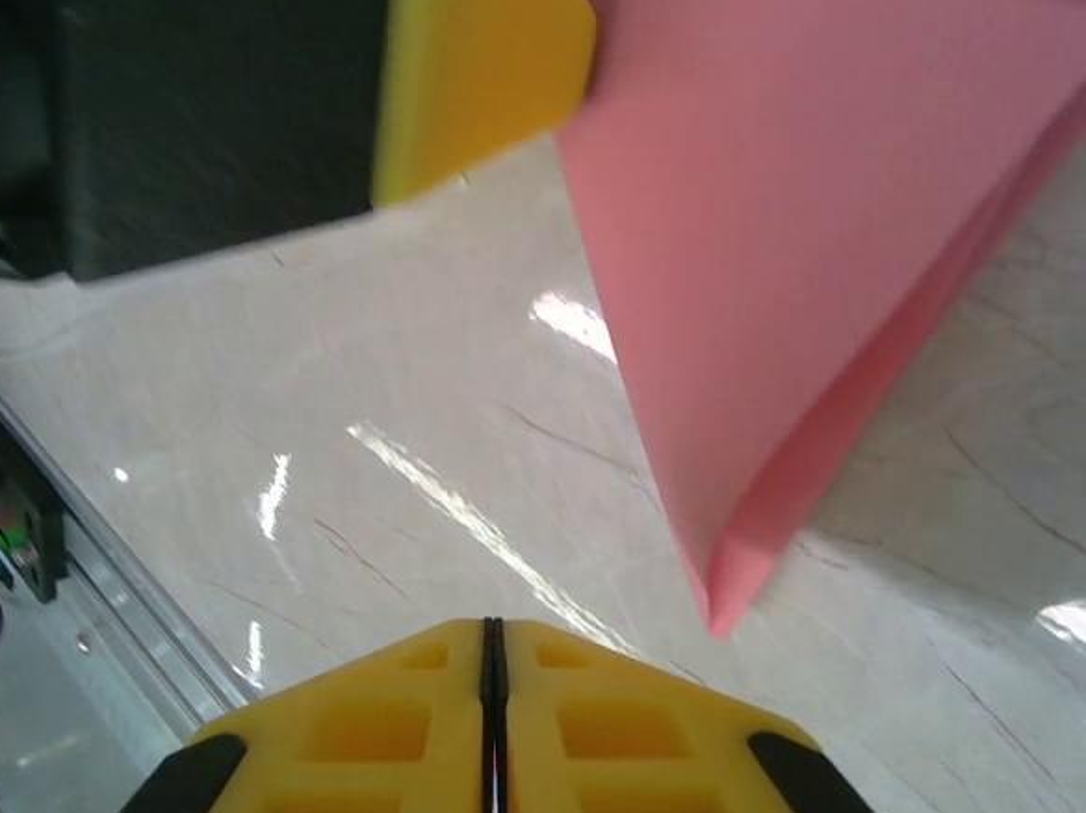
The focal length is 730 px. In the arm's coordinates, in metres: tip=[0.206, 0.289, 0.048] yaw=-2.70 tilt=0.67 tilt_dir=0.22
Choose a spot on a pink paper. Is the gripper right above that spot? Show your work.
Pink paper: at (812, 123)
Going straight down, the gripper lands at: (640, 527)
Error right in the picture ≈ 0.021 m
Error up in the picture ≈ 0.063 m
Picture right, in the arm's axes = (cos(yaw), sin(yaw)) = (cos(-2.70), sin(-2.70)) = (-0.904, -0.427)
Picture up, in the arm's axes = (-sin(yaw), cos(yaw)) = (0.427, -0.904)
Move = error right × picture right + error up × picture up = 0.021 × (-0.904, -0.427) + 0.063 × (0.427, -0.904) = (0.008, -0.066) m
New position = tip + move = (0.206, 0.289) + (0.008, -0.066) = (0.214, 0.223) m
Distance to move = √(0.008² + (-0.066)²) = 0.066 m
Lined up (within 0.02 m)? 0.066 ≥ 0.02, so no
